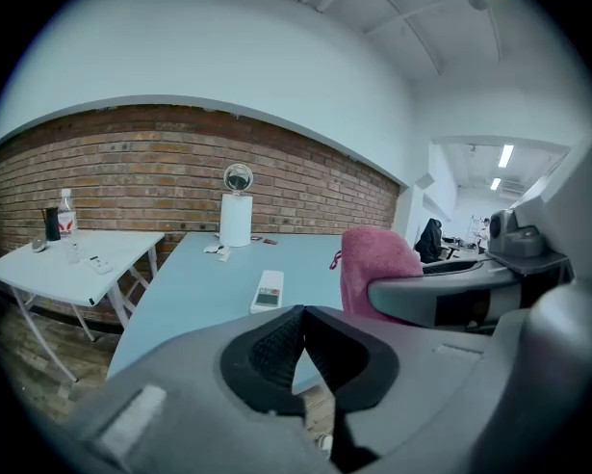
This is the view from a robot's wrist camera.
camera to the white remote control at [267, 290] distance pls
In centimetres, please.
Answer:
29.6 centimetres
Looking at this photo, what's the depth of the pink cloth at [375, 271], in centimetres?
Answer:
10.9 centimetres
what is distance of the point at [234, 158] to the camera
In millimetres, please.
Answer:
703 millimetres
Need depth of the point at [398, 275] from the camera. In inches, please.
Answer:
3.8 inches
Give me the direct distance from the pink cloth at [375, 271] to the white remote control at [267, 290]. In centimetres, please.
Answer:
24.1 centimetres
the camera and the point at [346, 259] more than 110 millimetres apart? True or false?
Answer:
true
